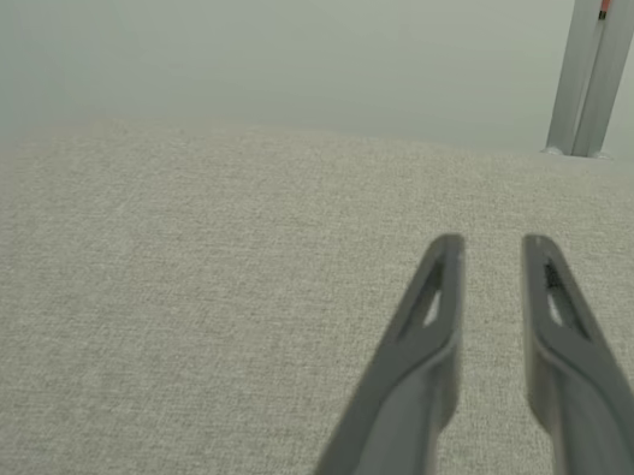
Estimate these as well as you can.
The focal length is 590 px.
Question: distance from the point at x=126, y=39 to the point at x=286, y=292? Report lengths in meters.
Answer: About 0.584 m.

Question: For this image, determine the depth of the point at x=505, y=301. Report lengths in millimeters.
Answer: Estimated at 274 mm.

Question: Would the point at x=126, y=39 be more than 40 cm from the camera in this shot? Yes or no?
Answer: yes

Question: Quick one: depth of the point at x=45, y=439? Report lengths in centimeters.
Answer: Depth: 23.5 cm.

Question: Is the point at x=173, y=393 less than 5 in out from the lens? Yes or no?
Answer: no

